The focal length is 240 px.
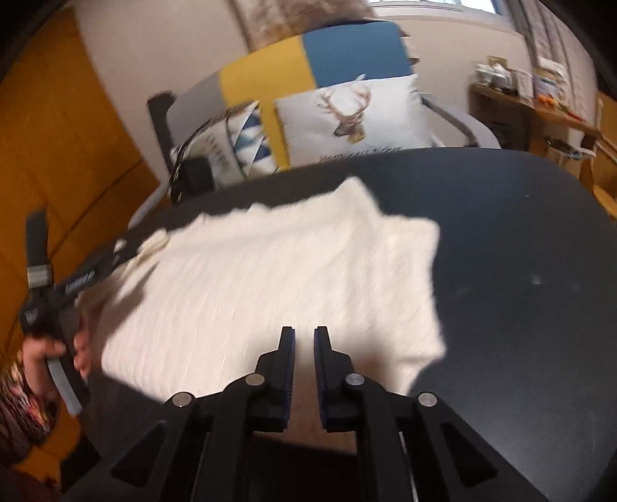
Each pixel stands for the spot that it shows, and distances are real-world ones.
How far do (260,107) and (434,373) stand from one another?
965 mm

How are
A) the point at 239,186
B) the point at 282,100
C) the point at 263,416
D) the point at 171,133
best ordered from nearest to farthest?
the point at 263,416
the point at 239,186
the point at 282,100
the point at 171,133

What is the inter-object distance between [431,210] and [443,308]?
12.7 cm

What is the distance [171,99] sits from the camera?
888mm

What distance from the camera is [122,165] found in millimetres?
1084

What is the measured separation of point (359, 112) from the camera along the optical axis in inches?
23.93

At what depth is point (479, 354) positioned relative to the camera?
129 millimetres

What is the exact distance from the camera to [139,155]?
3.973 ft

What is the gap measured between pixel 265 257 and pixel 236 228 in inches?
3.92

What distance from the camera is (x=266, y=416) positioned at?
6.6cm

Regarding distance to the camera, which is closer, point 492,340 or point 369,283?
point 492,340

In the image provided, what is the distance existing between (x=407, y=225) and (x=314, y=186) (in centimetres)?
17.1

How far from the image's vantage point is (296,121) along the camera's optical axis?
2.260ft

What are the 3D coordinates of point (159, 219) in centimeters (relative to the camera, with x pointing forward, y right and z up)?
(54.9, -39.1, 13.9)

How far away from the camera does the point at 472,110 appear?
0.741 m

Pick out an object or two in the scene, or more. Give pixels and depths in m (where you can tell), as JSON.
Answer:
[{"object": "deer cushion", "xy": [355, 112], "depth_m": 0.611}, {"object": "black bag", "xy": [193, 173], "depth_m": 0.762}, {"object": "white sweater", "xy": [269, 277]}, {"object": "triangle-patterned cushion", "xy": [247, 134], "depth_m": 0.741}, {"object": "dark bench", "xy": [520, 251]}, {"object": "chair", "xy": [339, 50]}]

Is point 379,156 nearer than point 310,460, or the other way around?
point 310,460

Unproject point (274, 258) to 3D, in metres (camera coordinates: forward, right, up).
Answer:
(0.252, -0.031, 0.012)
